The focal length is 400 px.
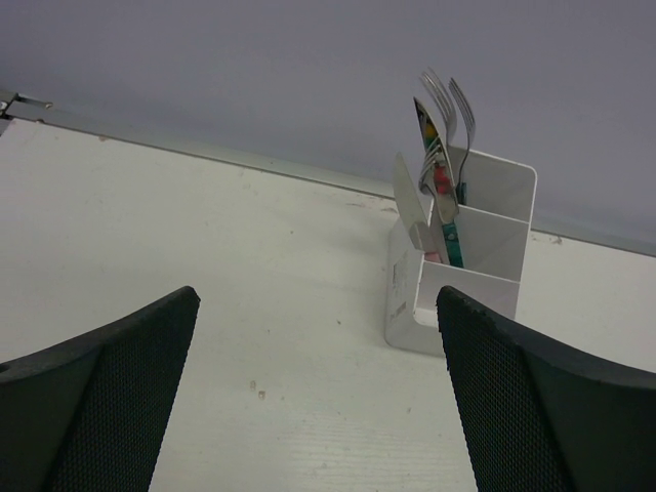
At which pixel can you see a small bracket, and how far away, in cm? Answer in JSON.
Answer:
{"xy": [21, 103], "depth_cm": 44.6}

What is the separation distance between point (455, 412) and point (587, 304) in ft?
0.77

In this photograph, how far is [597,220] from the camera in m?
0.55

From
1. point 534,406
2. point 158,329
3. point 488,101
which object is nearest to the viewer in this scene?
point 534,406

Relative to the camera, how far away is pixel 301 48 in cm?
38.0

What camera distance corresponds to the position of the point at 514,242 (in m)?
0.37

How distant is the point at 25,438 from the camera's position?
71mm

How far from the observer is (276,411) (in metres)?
0.34

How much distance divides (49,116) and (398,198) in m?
0.41

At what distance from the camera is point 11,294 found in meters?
0.34

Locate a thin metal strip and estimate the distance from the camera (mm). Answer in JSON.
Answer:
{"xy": [257, 156], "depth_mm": 478}

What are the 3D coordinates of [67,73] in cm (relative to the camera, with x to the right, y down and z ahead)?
(-28.5, -18.7, 42.1)

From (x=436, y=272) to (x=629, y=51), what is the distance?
26.4 centimetres

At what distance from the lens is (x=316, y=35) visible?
0.37m

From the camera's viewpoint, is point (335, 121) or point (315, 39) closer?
point (315, 39)

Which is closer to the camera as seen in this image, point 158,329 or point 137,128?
point 158,329

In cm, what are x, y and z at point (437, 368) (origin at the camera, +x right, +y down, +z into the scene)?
(10.1, 11.7, 39.1)

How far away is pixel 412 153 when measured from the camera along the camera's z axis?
1.563ft

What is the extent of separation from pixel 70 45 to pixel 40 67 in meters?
0.05
